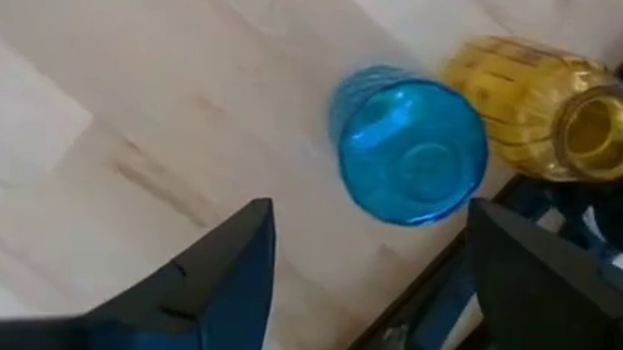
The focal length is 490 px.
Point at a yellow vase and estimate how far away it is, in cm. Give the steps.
Pixel: (567, 121)
Edges: (526, 172), (563, 53)
Apparent size = sqrt((563 - 526)^2 + (172 - 53)^2) = 125 px
Actual size: about 5.1 cm
Depth = focal length * actual size / apparent size = 490 * 5.1 / 125 = 20.0 cm
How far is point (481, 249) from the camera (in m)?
0.110
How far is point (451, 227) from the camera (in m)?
0.293
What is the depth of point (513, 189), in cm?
27.9
